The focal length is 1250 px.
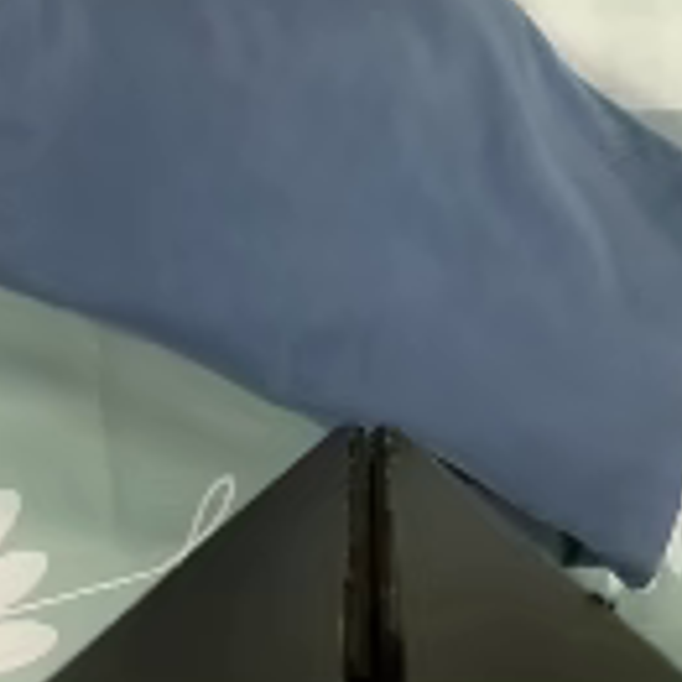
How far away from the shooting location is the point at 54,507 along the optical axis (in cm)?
35.8

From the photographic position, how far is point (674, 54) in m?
0.52

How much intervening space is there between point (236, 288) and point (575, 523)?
175 mm

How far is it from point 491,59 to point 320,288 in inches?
4.59

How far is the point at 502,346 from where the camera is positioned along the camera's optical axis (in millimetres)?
462

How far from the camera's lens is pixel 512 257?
1.527 feet

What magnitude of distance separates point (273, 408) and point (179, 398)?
34 millimetres

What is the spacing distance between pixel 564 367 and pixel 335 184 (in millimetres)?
126

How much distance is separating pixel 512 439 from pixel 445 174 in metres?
0.10

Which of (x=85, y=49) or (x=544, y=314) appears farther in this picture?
(x=544, y=314)

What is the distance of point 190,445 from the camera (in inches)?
15.12

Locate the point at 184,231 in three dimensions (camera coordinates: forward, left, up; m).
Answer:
(0.383, 0.048, 0.033)

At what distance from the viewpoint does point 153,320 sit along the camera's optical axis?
0.38 m

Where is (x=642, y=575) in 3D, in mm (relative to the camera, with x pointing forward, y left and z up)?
(507, -122, -95)

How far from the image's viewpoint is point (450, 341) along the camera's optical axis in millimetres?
447

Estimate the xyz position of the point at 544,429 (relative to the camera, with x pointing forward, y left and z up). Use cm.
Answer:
(47.5, -7.7, -3.4)

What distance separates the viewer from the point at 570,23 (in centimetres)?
48.3

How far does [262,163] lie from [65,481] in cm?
11.7

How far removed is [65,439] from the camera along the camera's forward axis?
14.19 inches

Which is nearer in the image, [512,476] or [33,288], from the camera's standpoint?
[33,288]
